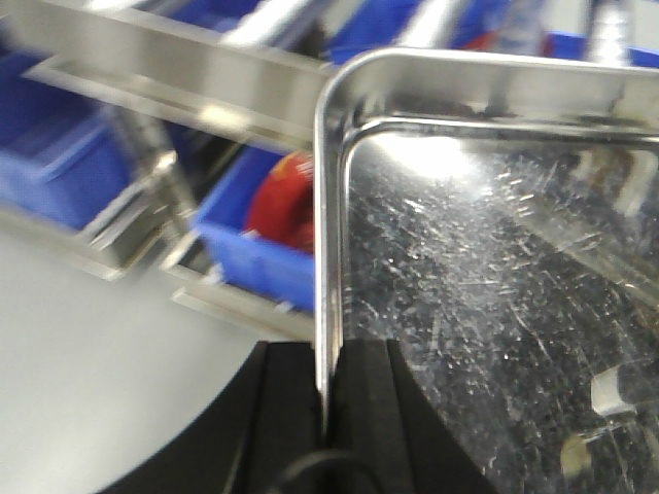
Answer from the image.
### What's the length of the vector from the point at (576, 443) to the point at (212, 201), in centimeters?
I get 82.5 cm.

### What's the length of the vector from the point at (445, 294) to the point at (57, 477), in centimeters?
I get 109.6 cm.

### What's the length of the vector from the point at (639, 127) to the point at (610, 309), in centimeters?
I get 8.3 cm.

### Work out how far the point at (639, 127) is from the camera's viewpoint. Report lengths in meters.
Approximately 0.206 m.

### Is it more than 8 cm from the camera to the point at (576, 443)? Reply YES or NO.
YES.

